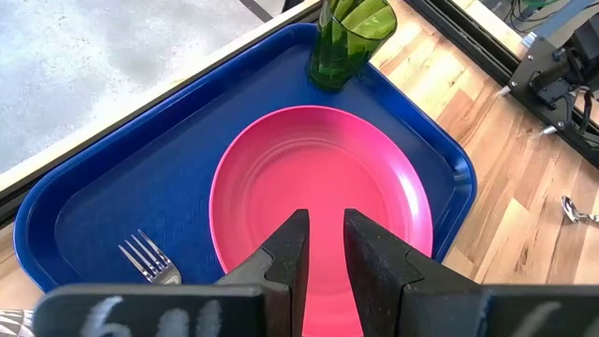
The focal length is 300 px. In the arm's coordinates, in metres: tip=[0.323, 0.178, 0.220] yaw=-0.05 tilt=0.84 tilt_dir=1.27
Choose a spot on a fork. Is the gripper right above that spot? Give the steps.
Fork: at (163, 274)
Going straight down, the gripper lands at: (252, 286)
Error right in the picture ≈ -0.085 m
Error up in the picture ≈ 0.008 m
Picture right, in the arm's axes = (cos(yaw), sin(yaw)) = (cos(-0.05), sin(-0.05)) = (0.999, -0.050)
Picture up, in the arm's axes = (-sin(yaw), cos(yaw)) = (0.050, 0.999)
Move = error right × picture right + error up × picture up = -0.085 × (0.999, -0.050) + 0.008 × (0.050, 0.999) = (-0.085, 0.012) m
Target = tip + move = (0.323, 0.178) + (-0.085, 0.012) = (0.238, 0.190) m
Length of the move = √((-0.085)² + 0.012²) = 0.086 m
Lined up (within 0.02 m)? 0.086 ≥ 0.02, so no
